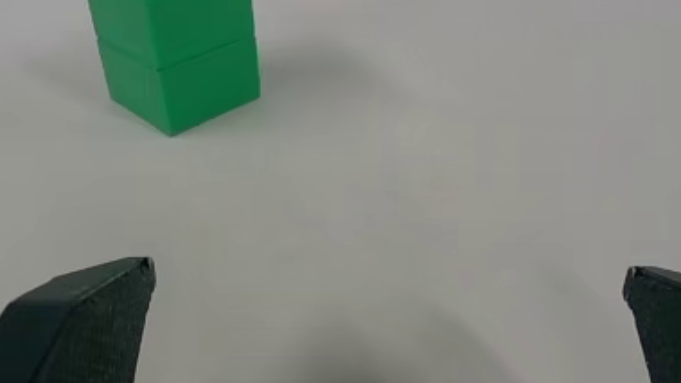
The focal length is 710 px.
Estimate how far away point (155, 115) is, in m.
0.217
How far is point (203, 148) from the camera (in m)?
0.210
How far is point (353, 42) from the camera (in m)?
0.262
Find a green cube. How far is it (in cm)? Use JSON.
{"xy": [169, 33], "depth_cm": 19.9}
